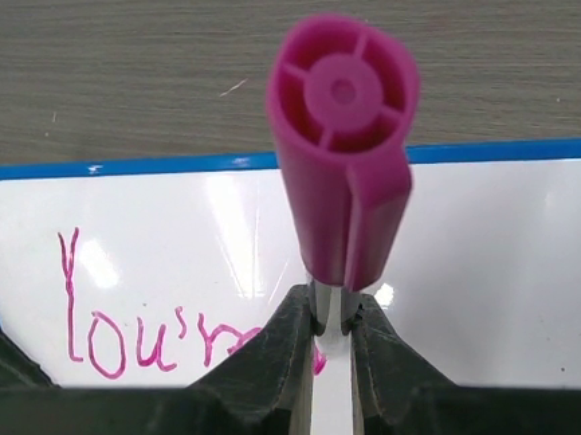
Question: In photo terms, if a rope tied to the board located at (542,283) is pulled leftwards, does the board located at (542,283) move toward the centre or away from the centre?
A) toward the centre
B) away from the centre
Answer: A)

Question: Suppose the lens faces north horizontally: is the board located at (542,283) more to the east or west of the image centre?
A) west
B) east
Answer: B)

